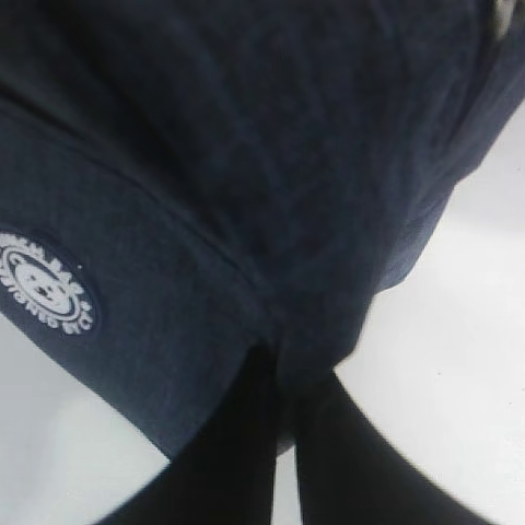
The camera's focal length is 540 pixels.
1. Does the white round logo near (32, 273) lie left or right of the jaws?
Left!
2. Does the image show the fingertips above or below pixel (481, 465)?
The fingertips appear above pixel (481, 465) in the image.
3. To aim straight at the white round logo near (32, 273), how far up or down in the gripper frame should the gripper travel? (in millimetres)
Jog 17mm up.
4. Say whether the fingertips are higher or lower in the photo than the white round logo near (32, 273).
The fingertips are lower in the photo.
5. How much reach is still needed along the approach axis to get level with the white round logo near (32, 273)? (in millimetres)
Roughly 32mm.
